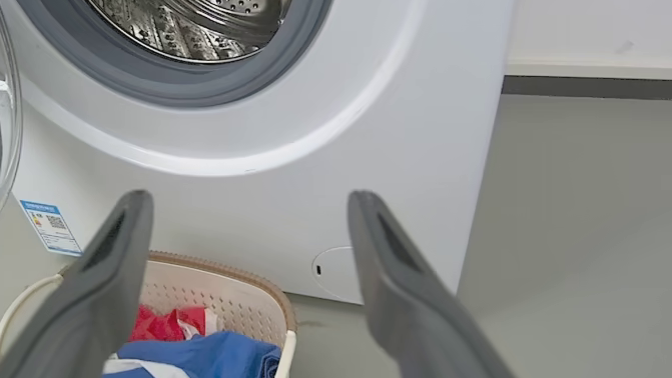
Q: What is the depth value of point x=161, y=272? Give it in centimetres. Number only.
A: 56.7
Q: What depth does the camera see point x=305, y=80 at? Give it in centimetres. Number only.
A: 46.6
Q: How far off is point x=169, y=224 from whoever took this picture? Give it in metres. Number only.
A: 0.612
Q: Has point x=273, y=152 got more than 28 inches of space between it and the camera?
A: nope
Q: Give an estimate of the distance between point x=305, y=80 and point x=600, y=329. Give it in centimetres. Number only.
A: 48.7
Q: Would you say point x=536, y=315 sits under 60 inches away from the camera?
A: yep
